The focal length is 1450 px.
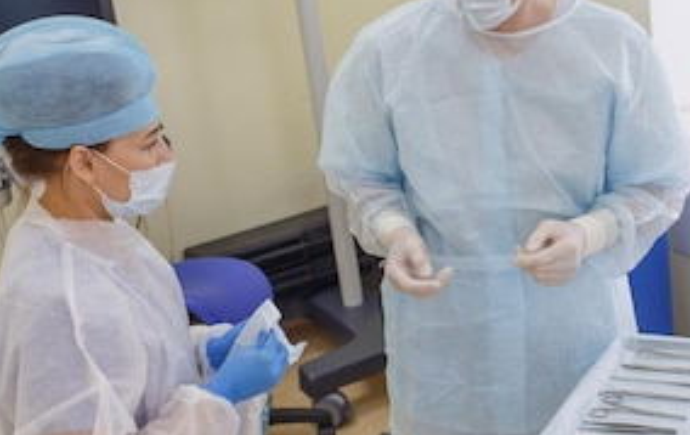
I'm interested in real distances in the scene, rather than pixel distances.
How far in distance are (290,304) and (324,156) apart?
67.3 inches

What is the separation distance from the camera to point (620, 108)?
1.99 m

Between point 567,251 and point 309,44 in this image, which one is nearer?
point 567,251

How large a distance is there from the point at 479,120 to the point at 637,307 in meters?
1.02

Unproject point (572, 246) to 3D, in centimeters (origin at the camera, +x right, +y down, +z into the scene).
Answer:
(30, 4, 191)

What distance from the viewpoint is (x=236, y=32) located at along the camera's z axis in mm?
3769

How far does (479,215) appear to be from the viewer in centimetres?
203

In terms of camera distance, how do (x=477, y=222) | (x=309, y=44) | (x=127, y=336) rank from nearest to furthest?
(x=127, y=336), (x=477, y=222), (x=309, y=44)

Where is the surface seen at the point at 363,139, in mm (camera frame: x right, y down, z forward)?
(27, -113, 2096)

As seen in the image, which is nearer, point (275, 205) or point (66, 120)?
point (66, 120)

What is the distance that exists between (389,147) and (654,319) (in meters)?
1.05

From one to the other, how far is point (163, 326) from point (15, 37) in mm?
381

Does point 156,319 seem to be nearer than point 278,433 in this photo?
Yes

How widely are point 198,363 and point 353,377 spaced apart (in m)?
1.55

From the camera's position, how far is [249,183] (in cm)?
392

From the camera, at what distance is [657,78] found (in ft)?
6.58

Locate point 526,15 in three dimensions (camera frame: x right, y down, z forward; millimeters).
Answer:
(253, -282, 2007)

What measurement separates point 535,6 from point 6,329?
0.86 metres

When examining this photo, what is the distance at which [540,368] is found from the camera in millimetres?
2097

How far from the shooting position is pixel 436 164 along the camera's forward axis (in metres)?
2.04

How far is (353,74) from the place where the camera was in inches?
82.5

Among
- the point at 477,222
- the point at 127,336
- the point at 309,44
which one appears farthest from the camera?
the point at 309,44

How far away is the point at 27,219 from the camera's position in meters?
1.69
